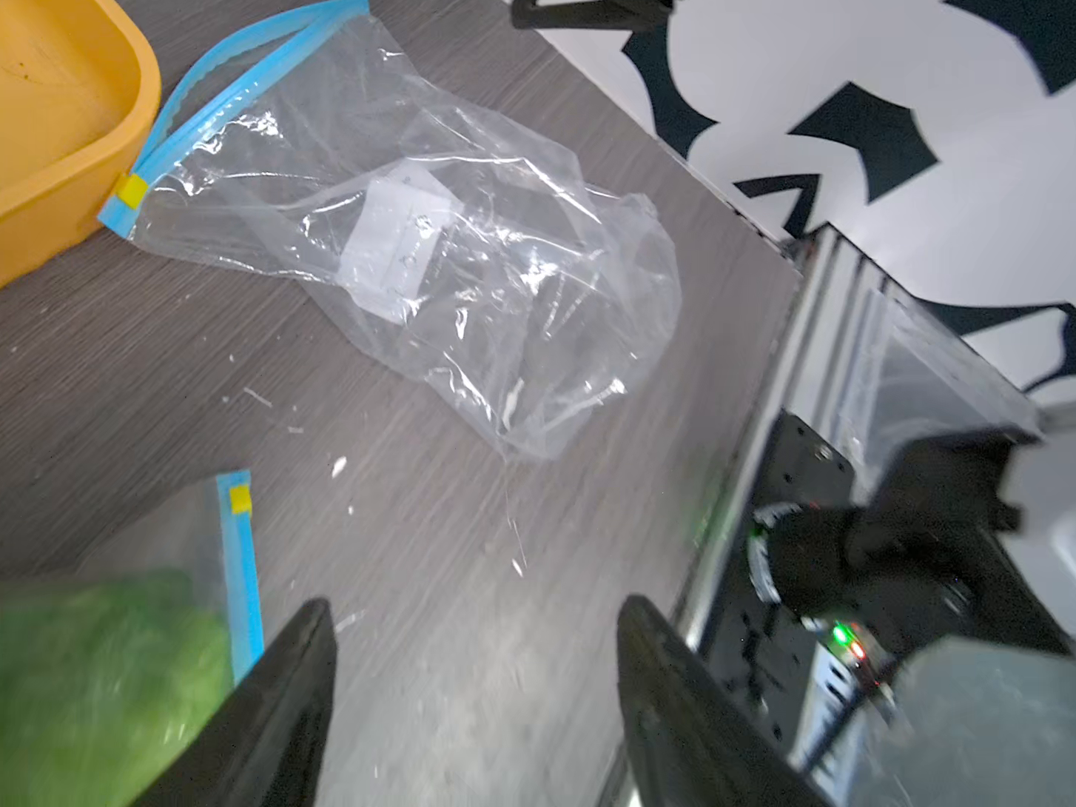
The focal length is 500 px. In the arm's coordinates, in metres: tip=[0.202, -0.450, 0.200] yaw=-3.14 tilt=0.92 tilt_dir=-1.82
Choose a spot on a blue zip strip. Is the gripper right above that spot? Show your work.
Blue zip strip: at (314, 21)
Going straight down, the gripper lands at: (357, 596)
Gap right in the image: about -0.062 m
Gap up in the image: about 0.336 m
Image right, in the arm's axes = (cos(yaw), sin(yaw)) = (cos(-3.14), sin(-3.14)) = (-1.000, -0.002)
Image up, in the arm's axes = (-sin(yaw), cos(yaw)) = (0.002, -1.000)
Move = gap right * image right + gap up * image up = -0.062 * (-1.000, -0.002) + 0.336 * (0.002, -1.000) = (0.063, -0.336) m
Target = tip + move = (0.202, -0.450) + (0.063, -0.336) = (0.265, -0.786) m
Length of the move = sqrt(0.063^2 + (-0.336)^2) = 0.342 m
Lined up (within 0.02 m)? 0.342 >= 0.02, so no
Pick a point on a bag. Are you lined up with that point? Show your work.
Bag: at (333, 175)
Going straight down, the gripper lands at: (357, 596)
Gap right in the image: about -0.037 m
Gap up in the image: about 0.229 m
Image right, in the arm's axes = (cos(yaw), sin(yaw)) = (cos(-3.14), sin(-3.14)) = (-1.000, -0.002)
Image up, in the arm's axes = (-sin(yaw), cos(yaw)) = (0.002, -1.000)
Move = gap right * image right + gap up * image up = -0.037 * (-1.000, -0.002) + 0.229 * (0.002, -1.000) = (0.037, -0.229) m
Target = tip + move = (0.202, -0.450) + (0.037, -0.229) = (0.239, -0.679) m
Length of the move = sqrt(0.037^2 + (-0.229)^2) = 0.232 m
Lined up (within 0.02 m)? 0.232 >= 0.02, so no
